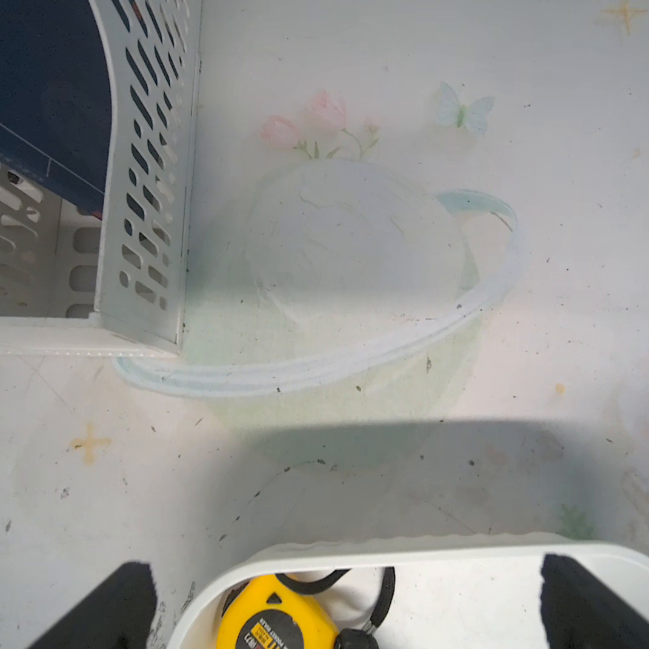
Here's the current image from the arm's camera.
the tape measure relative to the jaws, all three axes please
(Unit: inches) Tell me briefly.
1.3 in to the left, 5.4 in down and 2.4 in forward, relative to the hand.
